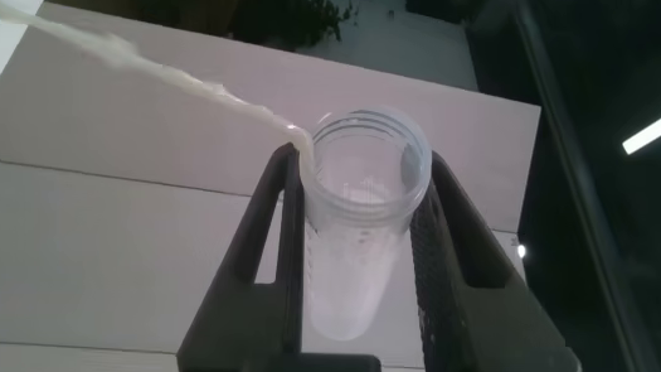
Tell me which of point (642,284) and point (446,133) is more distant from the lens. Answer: point (642,284)
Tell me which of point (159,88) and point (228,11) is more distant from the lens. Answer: point (228,11)
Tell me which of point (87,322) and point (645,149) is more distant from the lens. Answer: point (645,149)
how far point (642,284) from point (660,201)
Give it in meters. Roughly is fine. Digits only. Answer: 0.6
